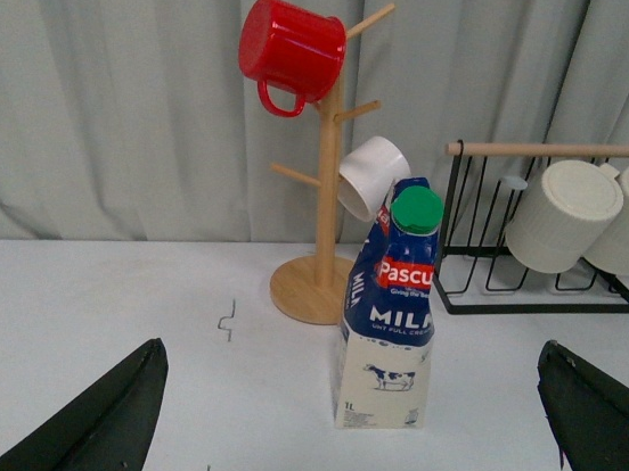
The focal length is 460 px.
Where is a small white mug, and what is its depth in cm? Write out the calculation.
Pixel: (377, 164)
Opposite edges: (344, 205), (394, 145)
Size in pixels = sqrt((394 - 344)^2 + (205 - 145)^2) = 78 px
Actual size ≈ 8.4 cm
Depth = focal length * actual size / size in pixels = 460 * 8.4 / 78 = 49.5 cm
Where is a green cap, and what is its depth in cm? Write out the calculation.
Pixel: (418, 209)
Opposite edges: (400, 193), (435, 228)
Size in pixels = sqrt((435 - 400)^2 + (228 - 193)^2) = 49 px
Actual size ≈ 3.1 cm
Depth = focal length * actual size / size in pixels = 460 * 3.1 / 49 = 29.1 cm
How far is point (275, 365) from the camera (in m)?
0.444
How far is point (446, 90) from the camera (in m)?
0.507
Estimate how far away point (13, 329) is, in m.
0.482
